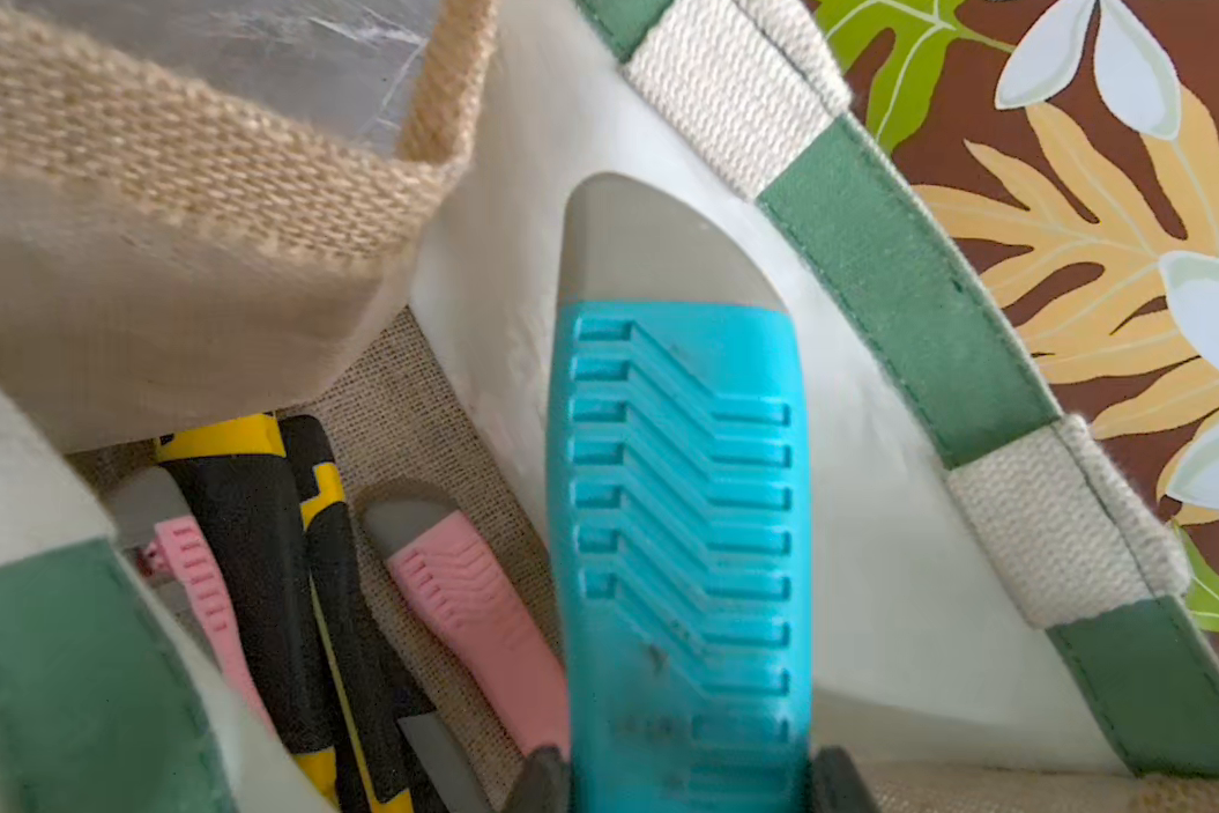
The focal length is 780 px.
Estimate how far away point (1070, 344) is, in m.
0.49
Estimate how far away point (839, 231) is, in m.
0.17
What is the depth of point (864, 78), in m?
0.49
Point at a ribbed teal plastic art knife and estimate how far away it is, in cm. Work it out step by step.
Position in the image: (677, 381)
Edges: (563, 618), (809, 614)
Span in the image = sqrt((809 - 563)^2 + (618 - 614)^2) = 246 px
True span ≈ 2.8 cm
Depth = focal length * true span / span in the image = 780 * 2.8 / 246 = 8.9 cm
